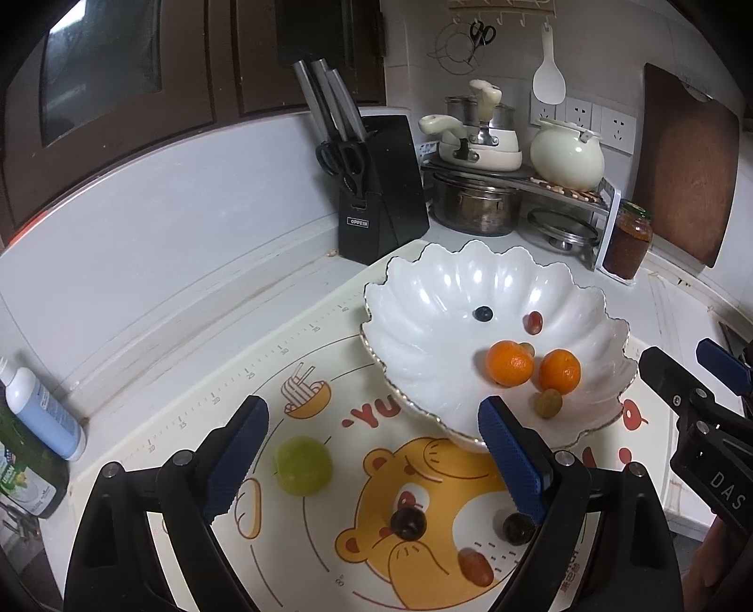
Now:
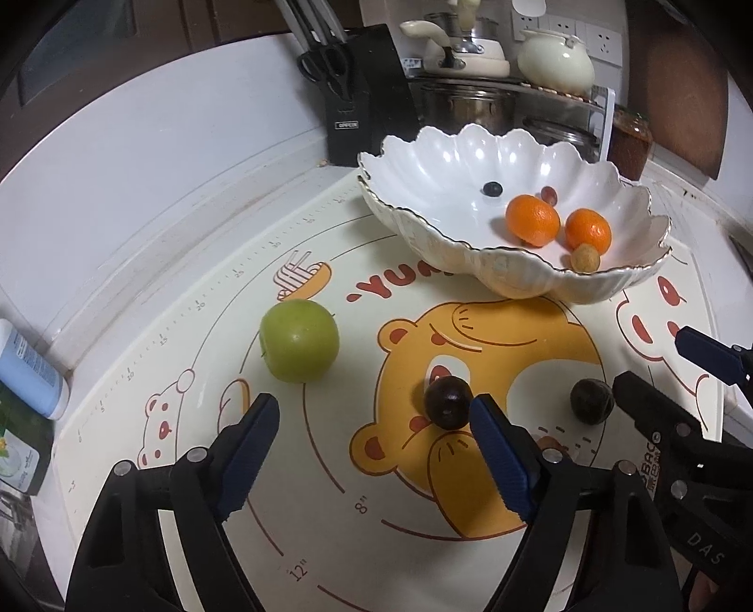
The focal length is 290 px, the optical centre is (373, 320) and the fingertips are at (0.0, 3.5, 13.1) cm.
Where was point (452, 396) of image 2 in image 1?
[411, 523]
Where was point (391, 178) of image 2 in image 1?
[391, 308]
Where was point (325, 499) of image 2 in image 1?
[315, 574]
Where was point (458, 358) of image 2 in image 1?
[423, 487]
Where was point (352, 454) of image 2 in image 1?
[336, 547]
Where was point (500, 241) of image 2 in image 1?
[477, 379]
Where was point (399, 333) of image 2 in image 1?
[380, 461]
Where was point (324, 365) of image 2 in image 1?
[320, 487]
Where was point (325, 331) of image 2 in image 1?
[321, 461]
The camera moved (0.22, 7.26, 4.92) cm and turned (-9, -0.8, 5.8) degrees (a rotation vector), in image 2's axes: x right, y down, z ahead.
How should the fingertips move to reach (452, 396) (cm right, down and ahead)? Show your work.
Match in image 1: (411, 523)
Lens distortion: too large to triangulate
Depth by eye: about 13.2 cm
Right of the camera: about 3.8 cm
Down from the camera: about 3.7 cm
Offset = (right, down, depth) - fingertips = (3.8, 3.7, 13.2) - (0.0, 3.5, 13.1) = (3.8, 0.2, 0.1) cm
Between the fingers? maybe
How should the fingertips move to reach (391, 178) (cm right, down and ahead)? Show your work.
Match in image 1: (391, 308)
Lens distortion: too large to triangulate
Depth by eye: about 25.5 cm
Right of the camera: about 1.8 cm
Down from the camera: about -13.6 cm
Offset = (right, down, depth) - fingertips = (1.8, -13.6, 25.5) - (0.0, 3.5, 13.1) = (1.8, -17.1, 12.4) cm
Between the fingers? no
